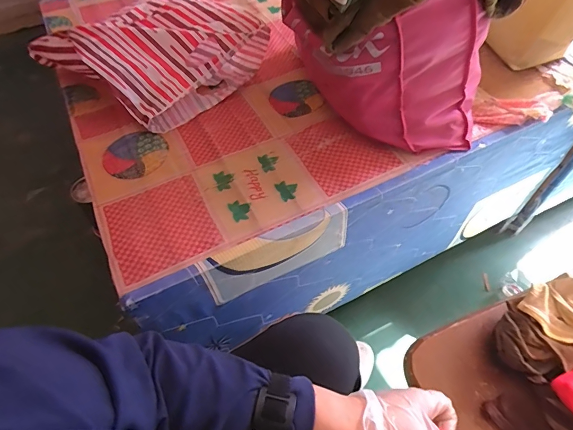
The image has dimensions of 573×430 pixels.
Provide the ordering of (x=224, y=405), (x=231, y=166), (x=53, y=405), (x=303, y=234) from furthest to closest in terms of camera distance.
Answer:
(x=231, y=166)
(x=303, y=234)
(x=224, y=405)
(x=53, y=405)

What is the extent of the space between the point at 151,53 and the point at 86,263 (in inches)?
31.99

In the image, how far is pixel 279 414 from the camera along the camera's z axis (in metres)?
0.35

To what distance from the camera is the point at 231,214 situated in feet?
1.89

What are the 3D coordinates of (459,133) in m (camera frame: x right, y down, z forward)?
(0.281, -0.133, 0.627)

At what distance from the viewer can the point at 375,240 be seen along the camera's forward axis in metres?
0.71

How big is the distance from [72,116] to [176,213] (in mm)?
318

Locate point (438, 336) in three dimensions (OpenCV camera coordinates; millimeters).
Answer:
(215, 172, 549)

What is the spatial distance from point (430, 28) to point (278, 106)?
0.994 ft

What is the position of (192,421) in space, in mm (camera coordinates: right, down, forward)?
(-83, 181, 337)

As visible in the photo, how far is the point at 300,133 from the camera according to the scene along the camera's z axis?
2.196 feet

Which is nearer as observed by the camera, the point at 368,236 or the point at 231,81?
the point at 368,236

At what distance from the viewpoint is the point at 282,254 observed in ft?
1.89

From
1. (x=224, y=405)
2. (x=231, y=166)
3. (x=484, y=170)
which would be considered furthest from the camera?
(x=484, y=170)

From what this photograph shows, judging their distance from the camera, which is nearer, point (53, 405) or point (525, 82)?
point (53, 405)

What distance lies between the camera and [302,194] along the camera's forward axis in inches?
23.50

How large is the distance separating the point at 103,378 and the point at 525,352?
48.5 centimetres

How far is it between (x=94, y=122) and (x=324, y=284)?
52.4cm

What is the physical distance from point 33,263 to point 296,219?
1.04 metres

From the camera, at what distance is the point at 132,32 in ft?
2.22

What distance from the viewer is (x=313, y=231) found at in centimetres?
57.1

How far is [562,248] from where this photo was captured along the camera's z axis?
1086 millimetres
